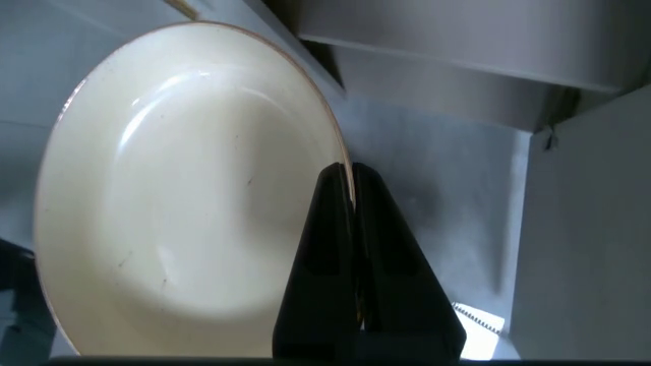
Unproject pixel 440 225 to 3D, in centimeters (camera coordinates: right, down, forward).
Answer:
(26.6, 10.1, 74.8)

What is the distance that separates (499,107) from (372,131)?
272 mm

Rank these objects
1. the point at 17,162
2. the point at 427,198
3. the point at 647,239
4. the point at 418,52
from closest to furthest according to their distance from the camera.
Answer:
the point at 647,239 < the point at 418,52 < the point at 17,162 < the point at 427,198

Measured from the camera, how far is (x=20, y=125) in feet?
1.700

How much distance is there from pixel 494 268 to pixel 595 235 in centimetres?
40.4

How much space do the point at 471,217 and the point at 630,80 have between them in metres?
0.436

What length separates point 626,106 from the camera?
0.324 meters

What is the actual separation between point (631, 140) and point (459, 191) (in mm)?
422

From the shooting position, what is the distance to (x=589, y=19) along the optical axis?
0.335 metres

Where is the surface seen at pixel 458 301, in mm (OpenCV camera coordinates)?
(307, 275, 750)

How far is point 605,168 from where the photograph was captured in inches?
13.49

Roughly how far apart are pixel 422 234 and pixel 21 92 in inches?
30.46

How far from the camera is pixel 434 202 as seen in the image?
74.6cm

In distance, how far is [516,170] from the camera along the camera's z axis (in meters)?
0.675

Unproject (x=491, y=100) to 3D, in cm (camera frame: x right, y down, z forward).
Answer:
(30.7, -14.5, 60.0)

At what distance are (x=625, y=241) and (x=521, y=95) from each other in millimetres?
358

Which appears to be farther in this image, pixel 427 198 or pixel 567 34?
pixel 427 198

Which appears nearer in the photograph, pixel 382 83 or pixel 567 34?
pixel 567 34

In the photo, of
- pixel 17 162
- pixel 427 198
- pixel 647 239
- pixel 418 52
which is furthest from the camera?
pixel 427 198

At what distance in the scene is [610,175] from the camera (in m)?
0.330

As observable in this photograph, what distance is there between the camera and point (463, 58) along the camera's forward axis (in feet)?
1.215

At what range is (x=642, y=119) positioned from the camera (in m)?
0.300

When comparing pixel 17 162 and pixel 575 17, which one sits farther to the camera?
pixel 17 162
